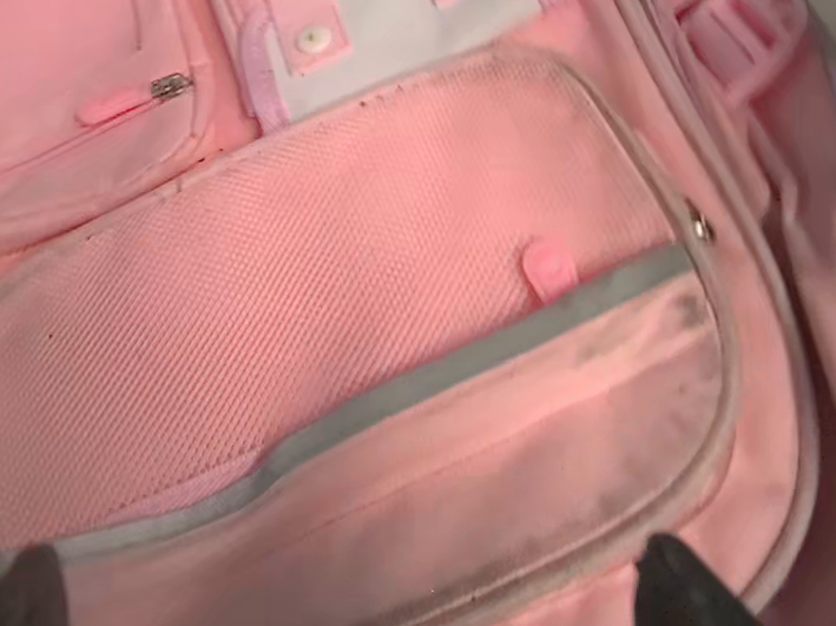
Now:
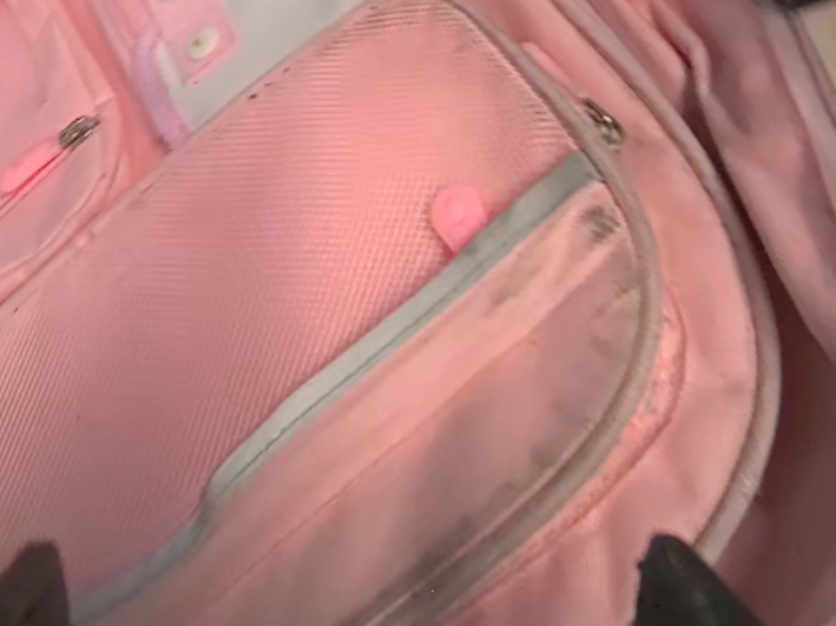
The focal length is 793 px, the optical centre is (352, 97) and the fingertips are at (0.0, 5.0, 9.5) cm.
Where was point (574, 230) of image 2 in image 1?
[666, 311]
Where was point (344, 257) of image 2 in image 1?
[434, 277]
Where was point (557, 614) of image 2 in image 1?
out of view
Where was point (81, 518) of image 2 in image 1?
[133, 449]
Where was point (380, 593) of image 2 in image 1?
[439, 588]
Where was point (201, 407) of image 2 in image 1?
[272, 377]
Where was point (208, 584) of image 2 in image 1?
[256, 542]
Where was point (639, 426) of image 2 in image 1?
[691, 502]
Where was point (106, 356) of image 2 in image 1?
[179, 305]
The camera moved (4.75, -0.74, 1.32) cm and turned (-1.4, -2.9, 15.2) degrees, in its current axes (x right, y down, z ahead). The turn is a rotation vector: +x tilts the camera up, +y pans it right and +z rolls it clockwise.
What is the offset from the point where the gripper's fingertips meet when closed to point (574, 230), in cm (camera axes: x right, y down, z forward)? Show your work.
In image 1: (666, 311)
Lens distortion: small
With the camera's turn undone = (666, 311) rotated by (1.4, 2.9, -15.2) degrees = (755, 199)
Shift in x = 755 - 574 = 181 px
Pixels from centre = 755 - 352 = 403 px
Depth = (focal length * move right - pixels from centre * move ahead) / shift = (793 * 4.75 - 403 * 1.32) / 181 = (3766.75 - 531.96) / 181 = 3234.79 / 181 = 17.9 cm
Right of the camera: about 5.0 cm
Down from the camera: about 2.8 cm
From the fingertips = (right, down, depth) - fingertips = (5.0, 2.8, 17.9) - (0.0, 5.0, 9.5) = (5.0, -2.2, 8.4) cm
Would closing now pinch that exact spot? no
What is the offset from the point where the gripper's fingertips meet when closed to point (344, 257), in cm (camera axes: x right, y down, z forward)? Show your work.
In image 1: (434, 277)
Lens distortion: small
With the camera's turn undone = (434, 277) rotated by (1.4, 2.9, -15.2) degrees = (516, 225)
Shift in x = 516 - 344 = 172 px
Pixels from centre = 516 - 352 = 164 px
Depth = (focal length * move right - pixels from centre * move ahead) / shift = (793 * 4.75 - 164 * 1.32) / 172 = (3766.75 - 216.48) / 172 = 3550.27 / 172 = 20.6 cm
Right of the camera: about -0.2 cm
Down from the camera: about 3.9 cm
From the fingertips = (right, down, depth) - fingertips = (-0.2, 3.9, 20.6) - (0.0, 5.0, 9.5) = (-0.2, -1.1, 11.1) cm
Would closing now pinch that exact spot? no
